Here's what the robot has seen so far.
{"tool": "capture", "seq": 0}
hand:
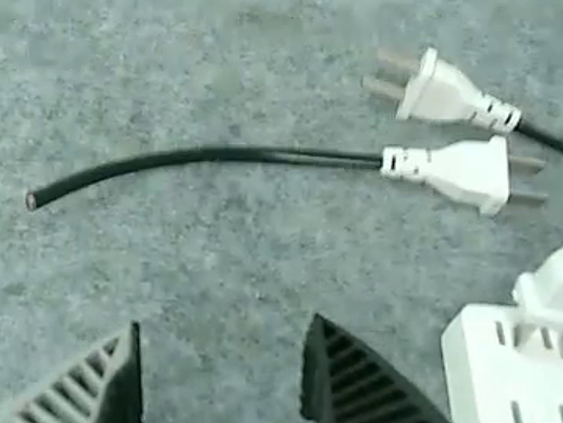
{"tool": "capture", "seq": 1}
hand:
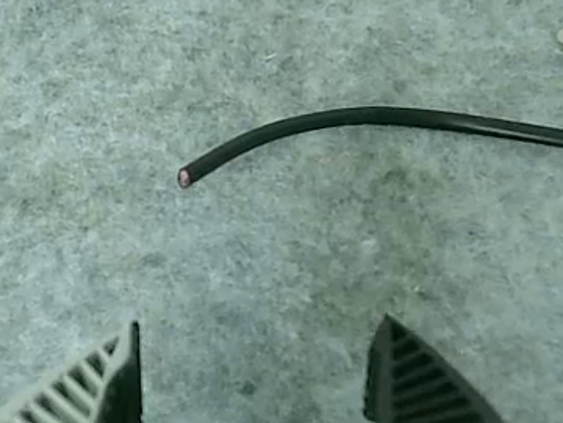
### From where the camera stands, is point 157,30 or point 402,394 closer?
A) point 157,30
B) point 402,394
B) point 402,394

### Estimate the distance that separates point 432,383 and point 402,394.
0.5 cm

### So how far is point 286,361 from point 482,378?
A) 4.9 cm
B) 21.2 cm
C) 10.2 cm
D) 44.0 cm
A) 4.9 cm

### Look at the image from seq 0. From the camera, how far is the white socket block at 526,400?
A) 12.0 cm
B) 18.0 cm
B) 18.0 cm

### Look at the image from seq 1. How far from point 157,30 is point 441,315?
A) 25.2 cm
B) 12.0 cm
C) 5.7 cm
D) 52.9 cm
B) 12.0 cm

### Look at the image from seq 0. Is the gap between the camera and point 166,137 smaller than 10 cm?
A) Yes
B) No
B) No

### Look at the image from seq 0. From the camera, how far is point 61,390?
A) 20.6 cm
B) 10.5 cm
B) 10.5 cm

